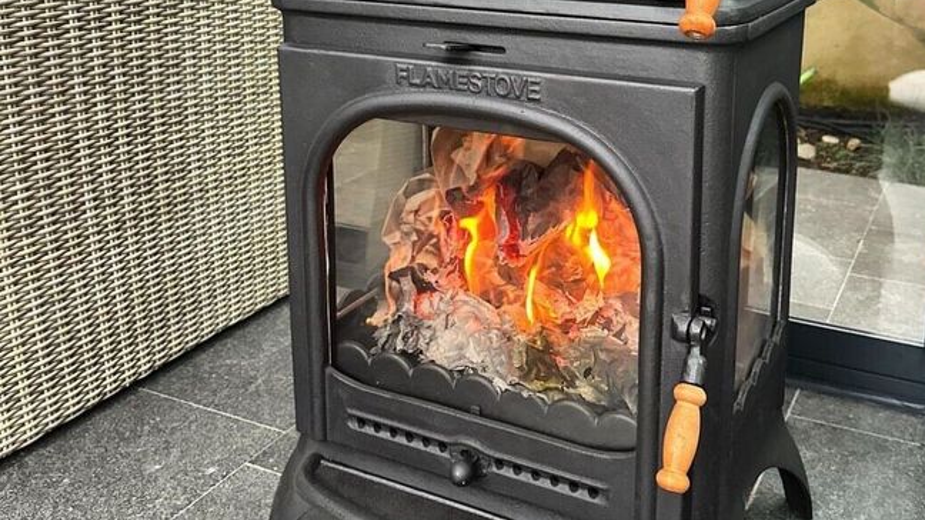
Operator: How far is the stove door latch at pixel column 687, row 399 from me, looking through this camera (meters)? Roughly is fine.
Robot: It's 1.47 m away.
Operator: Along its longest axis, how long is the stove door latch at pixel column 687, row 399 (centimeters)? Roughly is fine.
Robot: 18 cm.
